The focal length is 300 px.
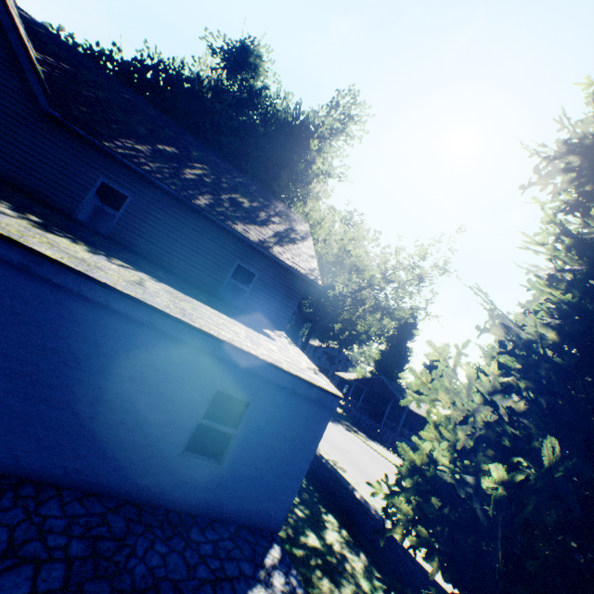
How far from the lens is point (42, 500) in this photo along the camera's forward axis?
186 inches

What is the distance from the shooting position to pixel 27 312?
16.1 ft

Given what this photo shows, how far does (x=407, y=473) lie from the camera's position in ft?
15.2

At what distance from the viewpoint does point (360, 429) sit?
1220 inches

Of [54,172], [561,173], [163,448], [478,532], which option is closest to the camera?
[478,532]

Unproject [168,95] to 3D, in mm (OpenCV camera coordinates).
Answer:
(-8406, -13201, 19422)

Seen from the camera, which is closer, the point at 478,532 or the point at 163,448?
the point at 478,532

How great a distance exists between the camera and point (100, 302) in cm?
529

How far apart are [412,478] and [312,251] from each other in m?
11.0

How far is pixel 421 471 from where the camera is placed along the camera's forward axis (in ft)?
15.2

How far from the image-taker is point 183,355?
5969mm

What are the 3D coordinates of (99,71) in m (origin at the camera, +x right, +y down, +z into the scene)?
(-8.80, -10.09, 13.26)

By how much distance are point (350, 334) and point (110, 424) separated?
5082cm

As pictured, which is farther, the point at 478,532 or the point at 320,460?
the point at 320,460

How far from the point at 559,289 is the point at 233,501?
7465 millimetres

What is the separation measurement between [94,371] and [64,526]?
2296 millimetres

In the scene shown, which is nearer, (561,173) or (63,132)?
(561,173)

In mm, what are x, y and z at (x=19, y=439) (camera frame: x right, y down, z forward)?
(-4603, 2359, 4918)

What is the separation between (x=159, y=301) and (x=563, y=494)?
678 cm

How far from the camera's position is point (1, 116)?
8.38m

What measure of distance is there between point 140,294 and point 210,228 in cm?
574

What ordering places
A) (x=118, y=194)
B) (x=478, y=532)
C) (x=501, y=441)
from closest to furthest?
(x=478, y=532) → (x=501, y=441) → (x=118, y=194)

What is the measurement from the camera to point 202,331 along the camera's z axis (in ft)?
19.7
